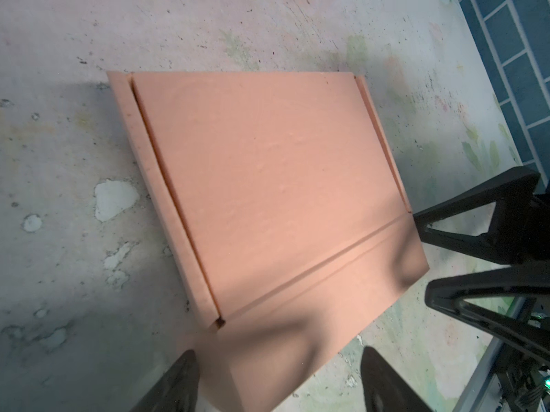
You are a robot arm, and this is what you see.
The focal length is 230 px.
If I'm looking through this camera, how far away is the point at (85, 390), in meters?
0.095 metres.
Checking: how far is the point at (393, 257) from my camera right now, in meters?
0.145 metres.
Between the point at (393, 257) and the point at (462, 33), what's the distance, in meters?
0.502 metres.
is the camera less than 0.094 metres away from the point at (393, 365)
(Y/N)
N.
Estimate how far from the lens the point at (62, 122) is. (Unit: meters)
0.119 metres.
Which is closer to the camera if you compare the point at (462, 33) and the point at (340, 165)?
The point at (340, 165).
